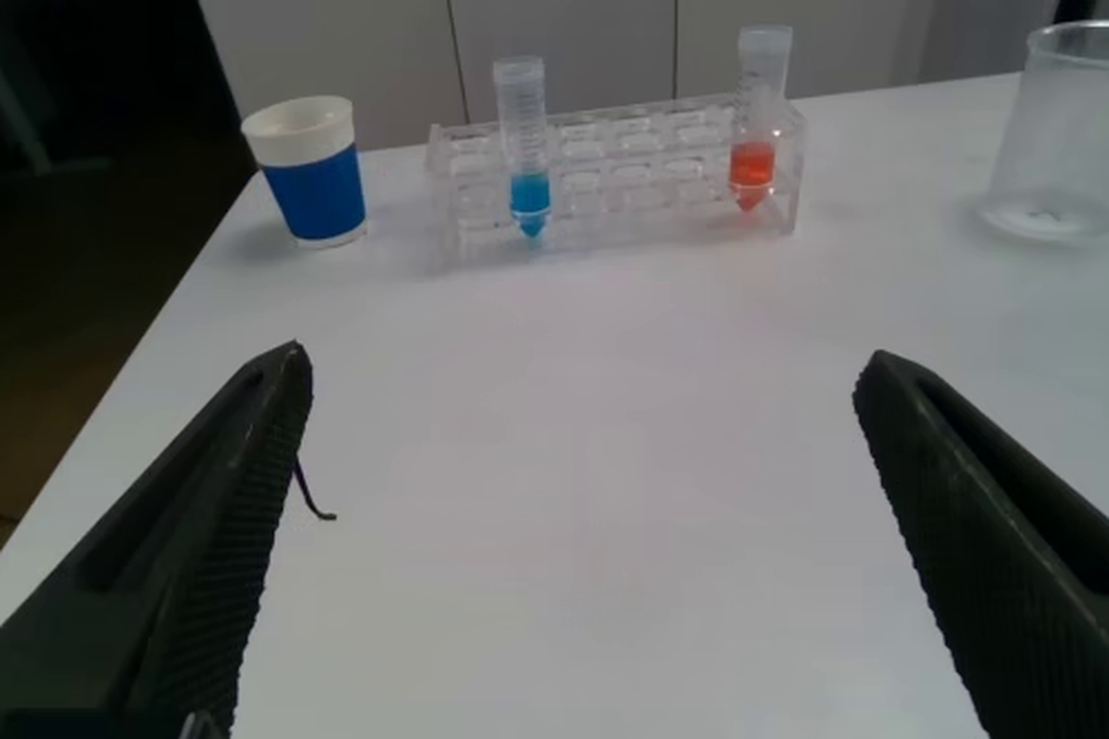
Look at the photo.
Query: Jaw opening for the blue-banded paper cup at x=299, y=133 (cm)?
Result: 6 cm
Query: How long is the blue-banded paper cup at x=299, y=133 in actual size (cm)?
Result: 11 cm
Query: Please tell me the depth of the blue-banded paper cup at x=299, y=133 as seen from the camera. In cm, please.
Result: 47 cm
